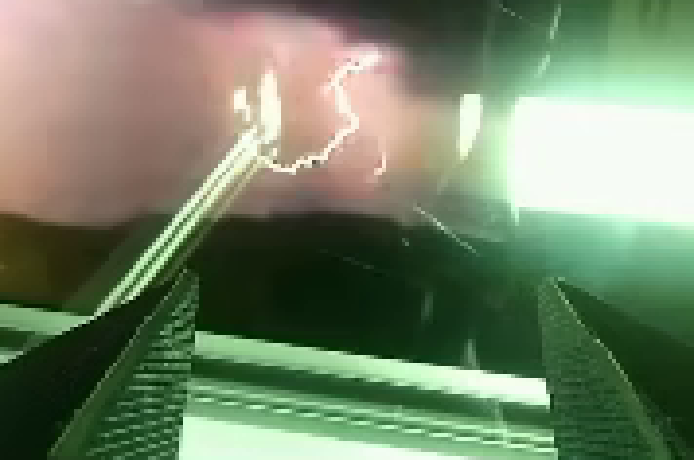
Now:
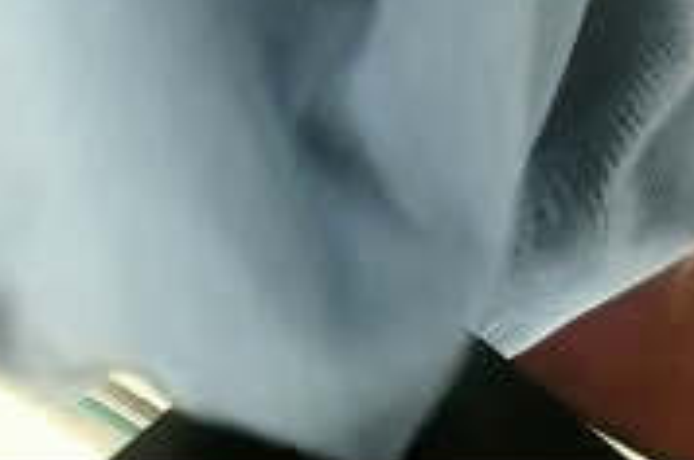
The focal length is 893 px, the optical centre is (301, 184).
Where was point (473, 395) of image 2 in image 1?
on the gripper
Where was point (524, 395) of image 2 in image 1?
on the gripper
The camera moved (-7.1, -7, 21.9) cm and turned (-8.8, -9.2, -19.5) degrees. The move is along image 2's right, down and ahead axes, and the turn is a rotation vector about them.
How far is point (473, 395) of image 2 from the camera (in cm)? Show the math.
Same point in image 1: it moves with the camera, so can't triangulate
Estimated depth: about 11.8 cm
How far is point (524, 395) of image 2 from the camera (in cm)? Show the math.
Same point in image 1: it moves with the camera, so can't triangulate
Estimated depth: about 12.0 cm
